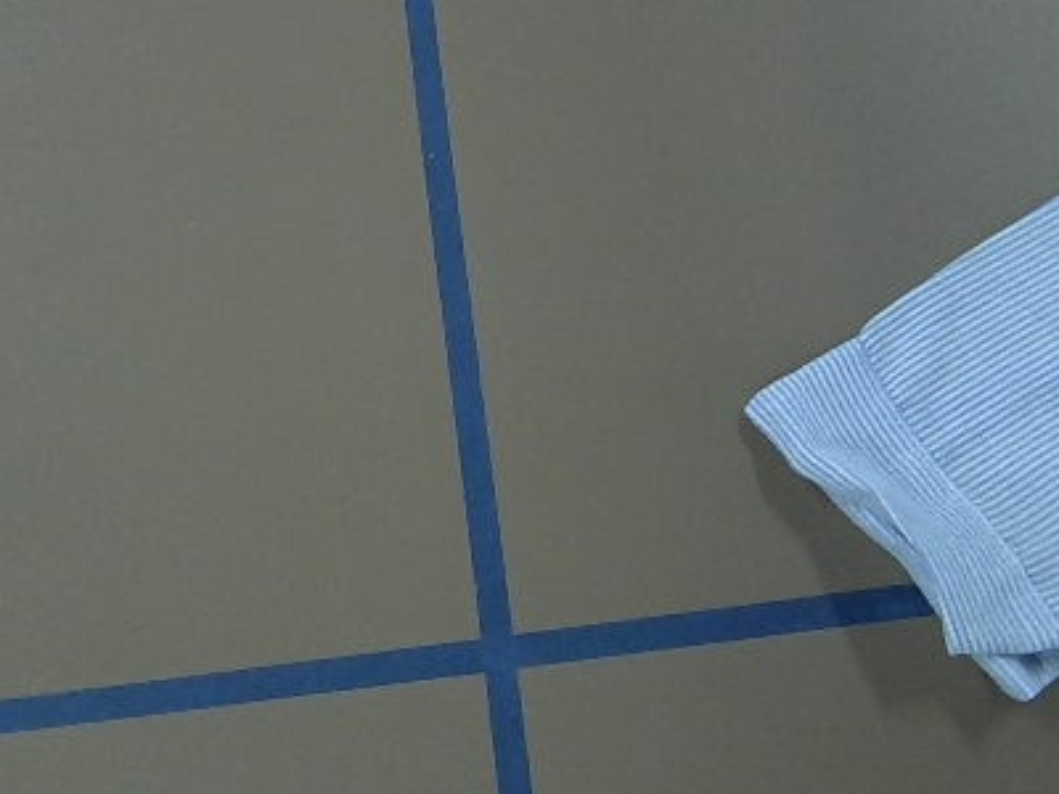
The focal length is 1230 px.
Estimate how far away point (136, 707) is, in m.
0.378
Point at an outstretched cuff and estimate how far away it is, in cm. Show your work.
Pixel: (941, 512)
Edges: (798, 370), (1036, 692)
Size in pixels = √((1036 - 798)² + (692 - 370)²) = 400 px
Real size ≈ 11.3 cm
Distance = focal length × real size / size in pixels = 1230 × 11.3 / 400 = 34.7 cm
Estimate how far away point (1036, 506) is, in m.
0.374
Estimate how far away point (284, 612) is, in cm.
38.3
